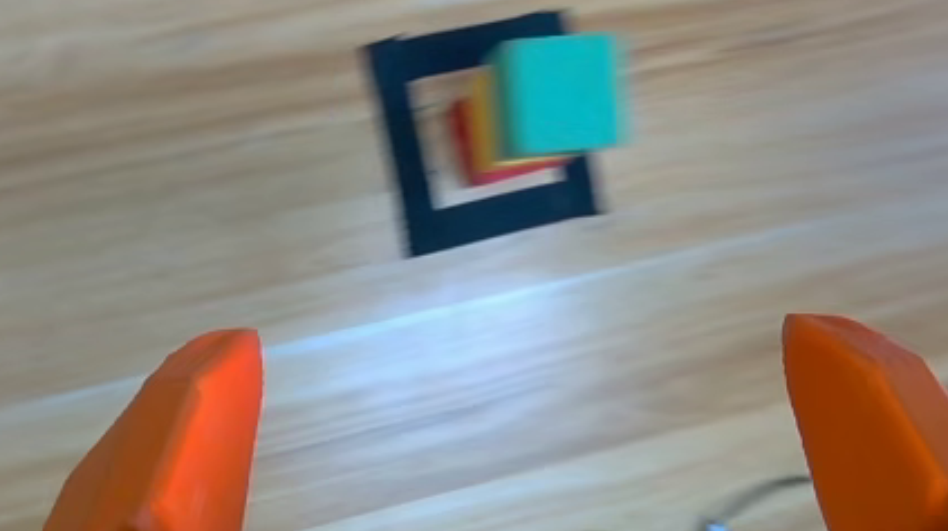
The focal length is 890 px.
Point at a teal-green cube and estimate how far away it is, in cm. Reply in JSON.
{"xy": [559, 86], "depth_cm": 34.1}
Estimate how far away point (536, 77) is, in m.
0.339
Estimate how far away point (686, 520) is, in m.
0.456
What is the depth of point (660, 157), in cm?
43.1
